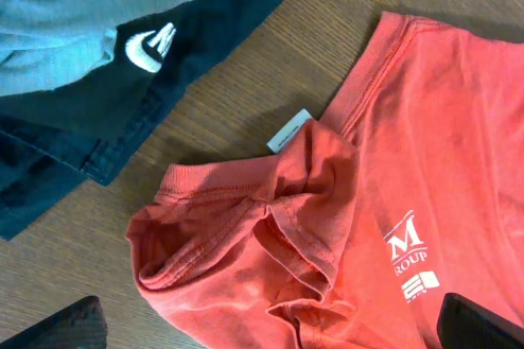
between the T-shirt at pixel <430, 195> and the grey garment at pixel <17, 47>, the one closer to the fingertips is the grey garment.
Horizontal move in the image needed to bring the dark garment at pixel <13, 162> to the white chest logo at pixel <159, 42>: right.
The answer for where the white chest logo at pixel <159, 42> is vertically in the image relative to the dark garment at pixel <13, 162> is up.
